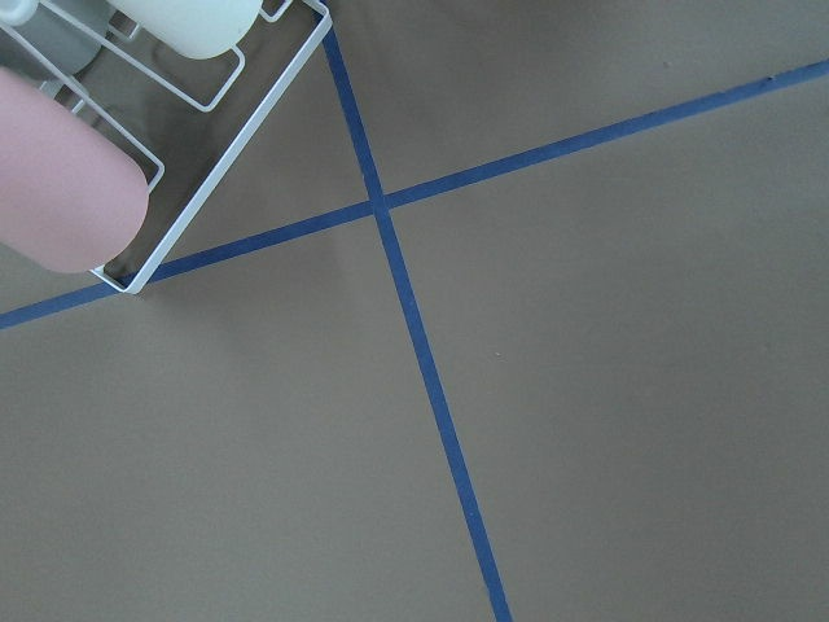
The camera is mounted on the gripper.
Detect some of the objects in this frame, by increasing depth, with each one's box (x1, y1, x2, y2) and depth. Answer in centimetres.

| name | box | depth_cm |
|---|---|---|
| pink cup | [0, 69, 149, 272] | 32.5 |
| gray cup | [0, 0, 113, 80] | 35.2 |

